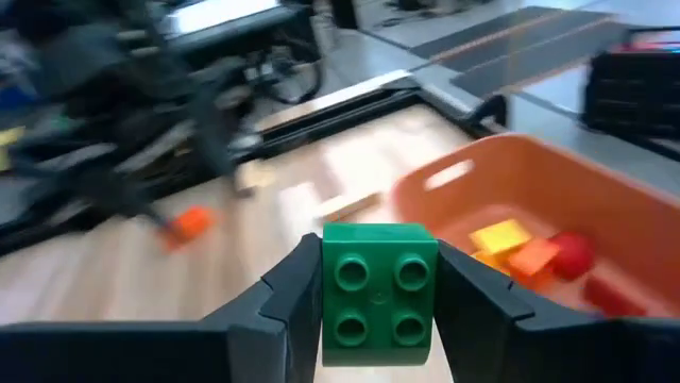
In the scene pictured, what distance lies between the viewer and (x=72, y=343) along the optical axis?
34mm

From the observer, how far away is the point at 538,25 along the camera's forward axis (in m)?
3.015

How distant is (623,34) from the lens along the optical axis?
1.600 meters

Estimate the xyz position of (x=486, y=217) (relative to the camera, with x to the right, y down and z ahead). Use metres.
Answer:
(0.141, 0.023, 0.344)

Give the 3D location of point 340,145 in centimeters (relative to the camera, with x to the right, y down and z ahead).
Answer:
(-0.6, -7.7, 54.5)

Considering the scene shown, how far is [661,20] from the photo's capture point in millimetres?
2482

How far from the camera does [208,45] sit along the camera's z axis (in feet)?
2.301

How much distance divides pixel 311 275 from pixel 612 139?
209.8 cm

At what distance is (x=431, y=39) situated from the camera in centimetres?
338.1

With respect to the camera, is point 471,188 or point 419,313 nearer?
point 419,313

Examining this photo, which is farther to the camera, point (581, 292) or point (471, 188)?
point (471, 188)

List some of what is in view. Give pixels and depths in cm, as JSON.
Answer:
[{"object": "green four-stud block", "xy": [378, 289], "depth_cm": 9.6}]

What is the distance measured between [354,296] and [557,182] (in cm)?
26.7

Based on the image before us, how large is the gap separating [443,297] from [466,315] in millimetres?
13

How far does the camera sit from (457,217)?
34.3 centimetres

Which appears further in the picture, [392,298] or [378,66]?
[378,66]

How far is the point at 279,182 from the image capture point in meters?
0.503

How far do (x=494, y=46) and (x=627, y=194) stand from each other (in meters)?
3.100
